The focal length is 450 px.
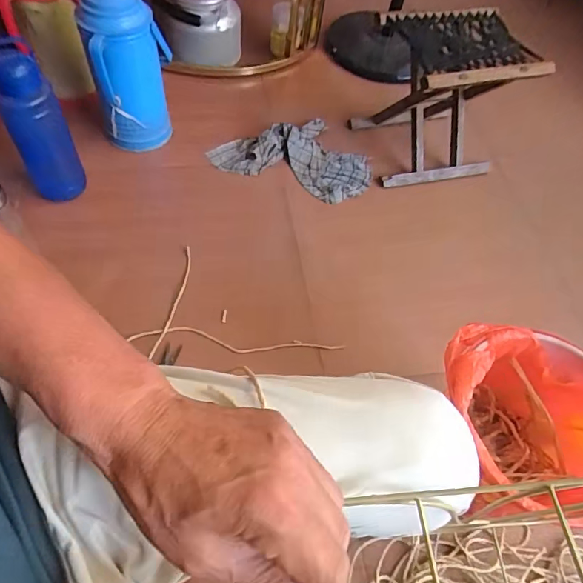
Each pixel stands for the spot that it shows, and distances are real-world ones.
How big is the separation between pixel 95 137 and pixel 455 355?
973 millimetres

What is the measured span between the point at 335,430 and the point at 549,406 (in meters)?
0.48

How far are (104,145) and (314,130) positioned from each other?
1.721 feet

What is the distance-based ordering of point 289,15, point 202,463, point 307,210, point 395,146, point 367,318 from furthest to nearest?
point 289,15 > point 395,146 > point 307,210 > point 367,318 > point 202,463

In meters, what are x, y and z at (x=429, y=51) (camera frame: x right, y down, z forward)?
(0.316, -0.550, 1.031)

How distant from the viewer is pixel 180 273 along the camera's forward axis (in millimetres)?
1005

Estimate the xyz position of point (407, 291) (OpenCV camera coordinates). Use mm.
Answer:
(253, 0, 972)

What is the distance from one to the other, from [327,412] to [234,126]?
1.07 m

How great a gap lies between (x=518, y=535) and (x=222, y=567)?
688 mm

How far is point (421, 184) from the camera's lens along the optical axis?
1.13m

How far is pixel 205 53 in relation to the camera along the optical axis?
1272 millimetres

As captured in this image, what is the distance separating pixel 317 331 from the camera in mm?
914

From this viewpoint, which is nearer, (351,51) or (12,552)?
(12,552)

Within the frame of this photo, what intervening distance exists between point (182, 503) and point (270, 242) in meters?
0.79

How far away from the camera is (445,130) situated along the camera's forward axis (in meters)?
1.29

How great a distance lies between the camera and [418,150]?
3.716 feet

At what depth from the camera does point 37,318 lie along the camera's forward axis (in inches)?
9.78

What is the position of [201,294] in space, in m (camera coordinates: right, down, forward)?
(-0.182, 0.006, 0.898)

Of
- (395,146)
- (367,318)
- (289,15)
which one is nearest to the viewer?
(367,318)

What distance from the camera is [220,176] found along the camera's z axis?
1095 mm

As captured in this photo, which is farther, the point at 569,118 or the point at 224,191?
the point at 569,118

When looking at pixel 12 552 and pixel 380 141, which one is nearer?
pixel 12 552

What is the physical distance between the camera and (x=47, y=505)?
0.28 m
